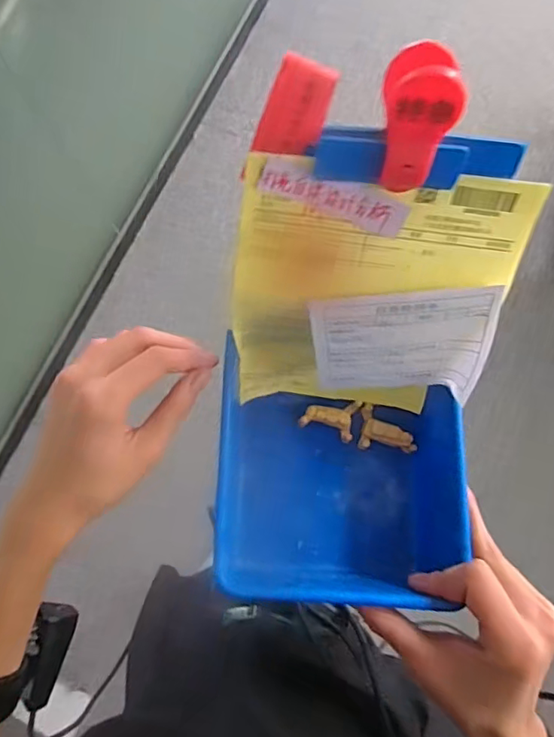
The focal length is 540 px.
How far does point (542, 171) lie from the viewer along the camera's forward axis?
5.598 ft

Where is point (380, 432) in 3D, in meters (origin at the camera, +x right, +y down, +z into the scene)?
(0.075, 0.046, 0.401)

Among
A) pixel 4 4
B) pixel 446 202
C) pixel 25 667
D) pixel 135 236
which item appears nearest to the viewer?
pixel 446 202

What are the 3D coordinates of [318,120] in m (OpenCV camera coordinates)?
(0.018, -0.112, 0.243)

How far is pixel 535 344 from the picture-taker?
5.437ft

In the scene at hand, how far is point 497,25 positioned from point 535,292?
0.995 metres

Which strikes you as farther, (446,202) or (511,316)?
(511,316)

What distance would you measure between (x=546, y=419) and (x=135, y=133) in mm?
1494

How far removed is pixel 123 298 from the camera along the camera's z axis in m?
1.594

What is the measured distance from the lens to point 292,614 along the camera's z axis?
0.501 meters

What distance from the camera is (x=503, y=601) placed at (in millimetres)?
306

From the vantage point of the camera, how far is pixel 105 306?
159.7 cm

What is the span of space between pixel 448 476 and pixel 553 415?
1.445 m

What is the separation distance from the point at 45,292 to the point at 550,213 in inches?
62.90

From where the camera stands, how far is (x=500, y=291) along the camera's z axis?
11.57 inches

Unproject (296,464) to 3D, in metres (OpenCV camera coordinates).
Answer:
(0.014, 0.071, 0.404)

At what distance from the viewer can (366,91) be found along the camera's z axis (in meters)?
1.799

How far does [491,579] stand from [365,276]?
183mm

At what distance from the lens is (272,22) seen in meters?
1.861

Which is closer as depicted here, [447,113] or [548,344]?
[447,113]

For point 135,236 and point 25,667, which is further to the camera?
point 135,236

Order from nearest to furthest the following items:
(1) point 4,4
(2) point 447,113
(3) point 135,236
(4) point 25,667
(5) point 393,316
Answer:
(2) point 447,113 < (5) point 393,316 < (4) point 25,667 < (3) point 135,236 < (1) point 4,4

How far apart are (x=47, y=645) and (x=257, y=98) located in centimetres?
179.6
